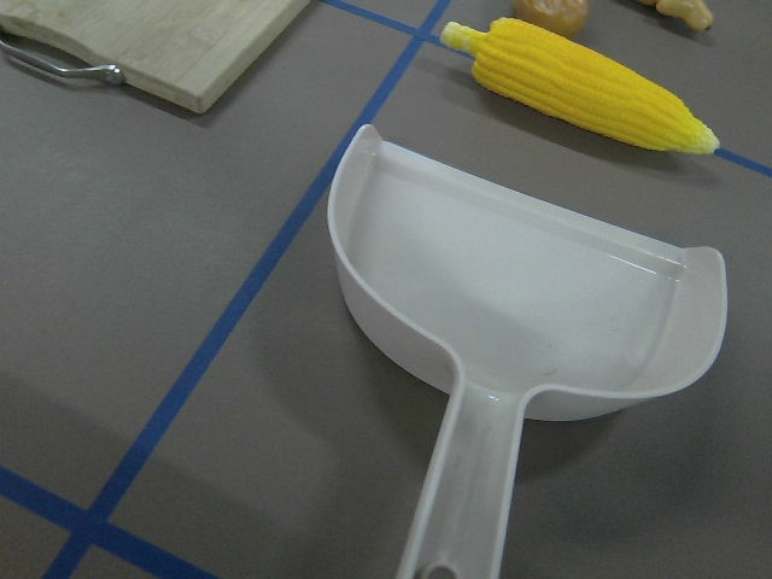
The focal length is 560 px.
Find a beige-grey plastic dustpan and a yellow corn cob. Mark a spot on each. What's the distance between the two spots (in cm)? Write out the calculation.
Beige-grey plastic dustpan: pixel (526, 306), depth: about 33.4 cm
Yellow corn cob: pixel (534, 66), depth: about 39.1 cm
Difference in the image plane: about 16.7 cm
Depth difference = 39.1 - 33.4 = 5.7 cm
Straight-line distance = sqrt(difference in the image plane^2 + depth difference^2) = sqrt(16.7^2 + 5.7^2) = 17.6 cm
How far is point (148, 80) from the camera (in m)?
0.378
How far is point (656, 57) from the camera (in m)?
0.476
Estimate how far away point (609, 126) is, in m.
0.395
